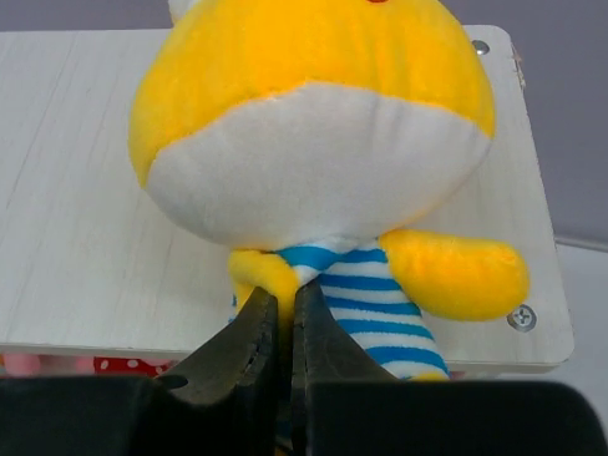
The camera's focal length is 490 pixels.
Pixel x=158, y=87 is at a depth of 0.132 meters.
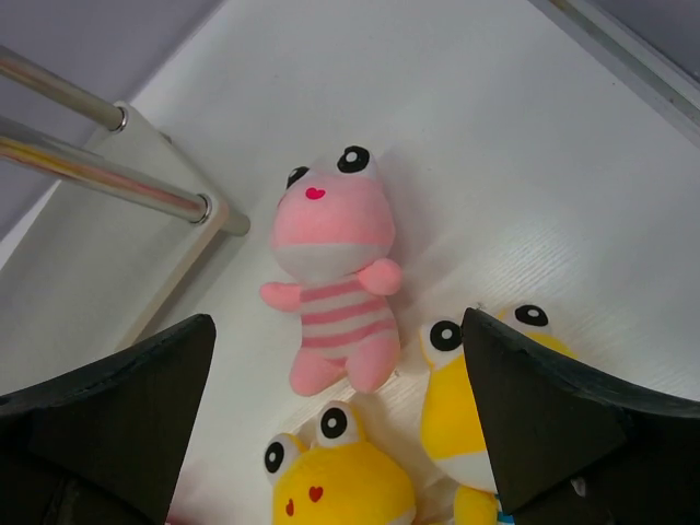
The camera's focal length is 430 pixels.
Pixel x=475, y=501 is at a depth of 0.271 meters.
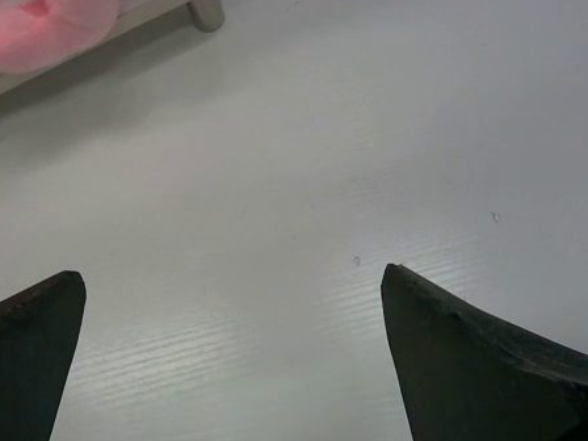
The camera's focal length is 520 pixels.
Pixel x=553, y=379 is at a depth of 0.073 meters.
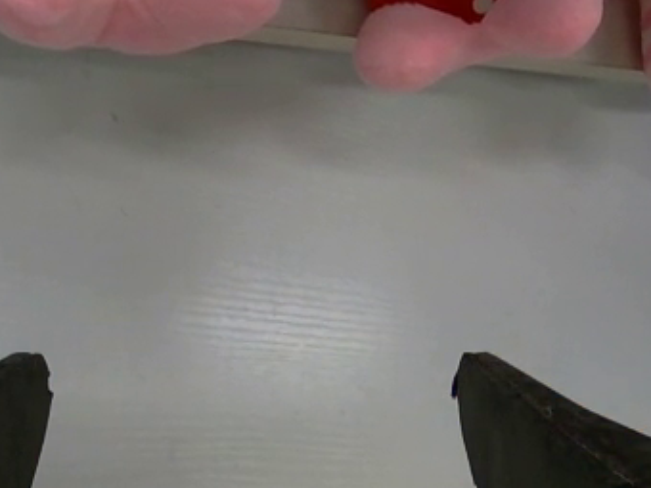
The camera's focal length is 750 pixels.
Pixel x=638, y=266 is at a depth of 0.494 meters.
